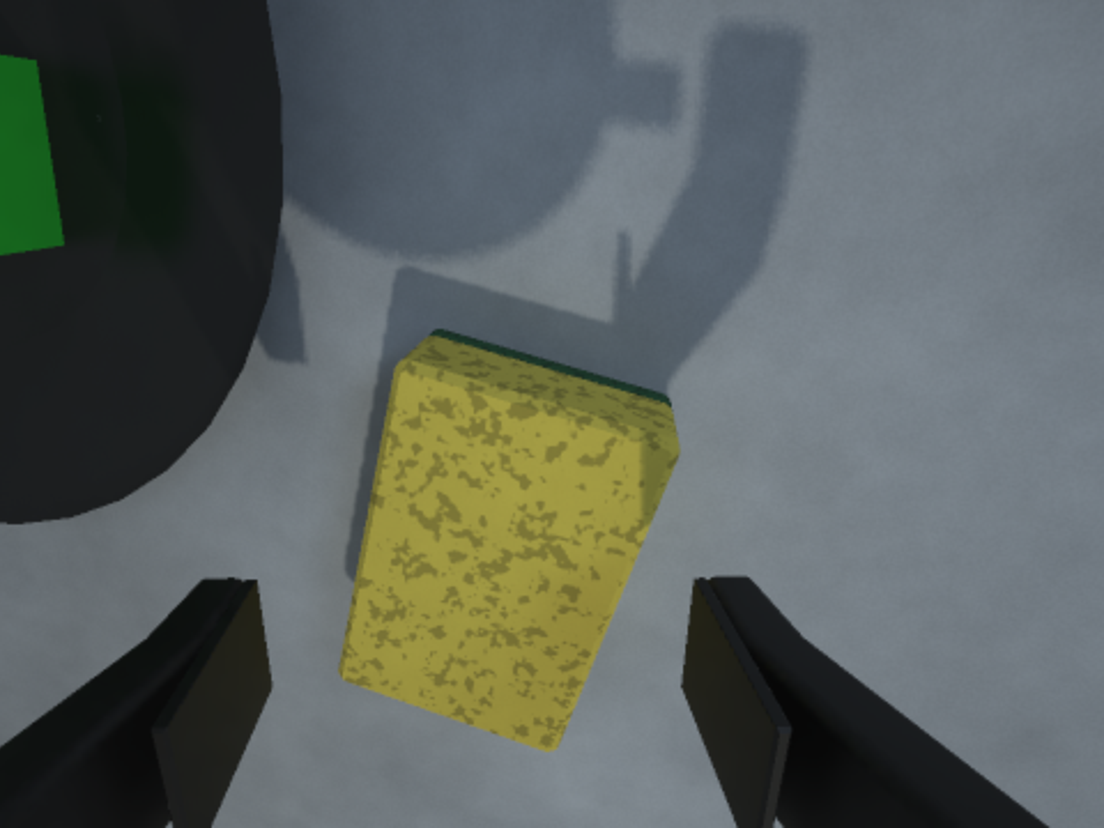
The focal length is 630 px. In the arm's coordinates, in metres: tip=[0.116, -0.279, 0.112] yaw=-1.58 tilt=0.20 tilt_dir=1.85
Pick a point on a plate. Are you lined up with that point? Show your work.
Plate: pixel (51, 327)
Going straight down, the gripper lands at: (507, 528)
Offset right in the picture ≈ -0.140 m
Offset up in the picture ≈ 0.035 m
Picture right, in the arm's axes = (cos(yaw), sin(yaw)) = (cos(-1.58), sin(-1.58)) = (-0.009, -1.000)
Picture up, in the arm's axes = (-sin(yaw), cos(yaw)) = (1.000, -0.009)
Move = offset right × picture right + offset up × picture up = -0.140 × (-0.009, -1.000) + 0.035 × (1.000, -0.009) = (0.036, 0.140) m
New position = tip + move = (0.116, -0.279) + (0.036, 0.140) = (0.152, -0.139) m
Length of the move = √(0.036² + 0.140²) = 0.145 m
Lined up (within 0.02 m)? 0.145 ≥ 0.02, so no
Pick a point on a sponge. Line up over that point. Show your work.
Sponge: pixel (502, 532)
Going straight down, the gripper lands at: (507, 528)
Offset right in the picture ≈ -0.002 m
Offset up in the picture ≈ -0.001 m
Picture right, in the arm's axes = (cos(yaw), sin(yaw)) = (cos(-1.58), sin(-1.58)) = (-0.009, -1.000)
Picture up, in the arm's axes = (-sin(yaw), cos(yaw)) = (1.000, -0.009)
Move = offset right × picture right + offset up × picture up = -0.002 × (-0.009, -1.000) + (-0.001) × (1.000, -0.009) = (-0.001, 0.002) m
New position = tip + move = (0.116, -0.279) + (-0.001, 0.002) = (0.115, -0.277) m
Length of the move = √((-0.001)² + 0.002²) = 0.002 m
Lined up before the move (within 0.02 m)? 0.002 < 0.02, so yes
